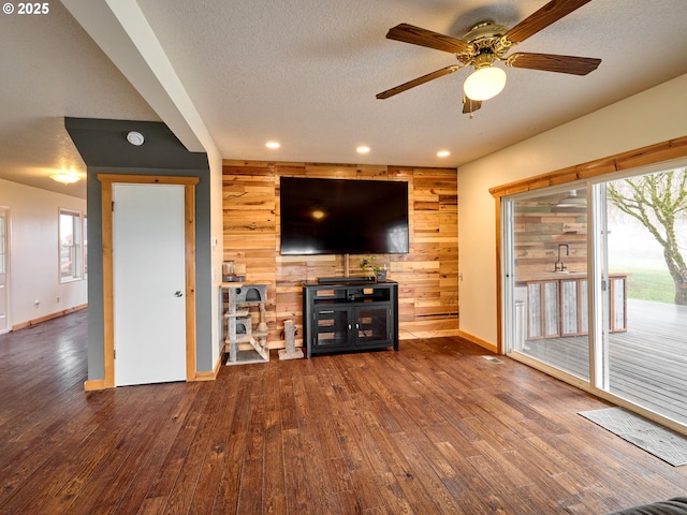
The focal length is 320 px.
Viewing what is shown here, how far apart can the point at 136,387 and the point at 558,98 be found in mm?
4500

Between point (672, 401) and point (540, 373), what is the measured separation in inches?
38.5

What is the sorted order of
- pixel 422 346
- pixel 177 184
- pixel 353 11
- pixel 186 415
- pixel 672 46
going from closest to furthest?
pixel 353 11 < pixel 672 46 < pixel 186 415 < pixel 177 184 < pixel 422 346

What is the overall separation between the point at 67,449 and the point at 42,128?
2776 mm

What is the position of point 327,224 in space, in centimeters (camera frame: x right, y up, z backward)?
(-21, 43, -422)

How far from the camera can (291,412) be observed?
2586 millimetres

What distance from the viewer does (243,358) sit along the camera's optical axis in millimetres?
3812

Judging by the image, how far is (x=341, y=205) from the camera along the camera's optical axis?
4.27m

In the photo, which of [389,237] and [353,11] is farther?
[389,237]

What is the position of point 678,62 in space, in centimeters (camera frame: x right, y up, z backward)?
(213, 124, -203)

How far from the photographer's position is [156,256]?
3.17 metres

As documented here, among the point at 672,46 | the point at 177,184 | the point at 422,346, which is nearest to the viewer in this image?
the point at 672,46

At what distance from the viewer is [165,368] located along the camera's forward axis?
126 inches

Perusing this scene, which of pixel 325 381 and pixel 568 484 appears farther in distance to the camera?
pixel 325 381

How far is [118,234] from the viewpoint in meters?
3.09

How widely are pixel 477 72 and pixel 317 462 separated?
7.83ft

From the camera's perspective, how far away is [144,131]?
2.79m

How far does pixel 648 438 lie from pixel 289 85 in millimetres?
3472

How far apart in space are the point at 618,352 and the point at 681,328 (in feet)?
1.86

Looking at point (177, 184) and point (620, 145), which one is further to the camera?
point (177, 184)

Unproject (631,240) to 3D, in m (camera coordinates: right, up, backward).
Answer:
(2.43, 0.14, -2.70)

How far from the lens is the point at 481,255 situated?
168 inches

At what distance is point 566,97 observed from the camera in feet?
8.19
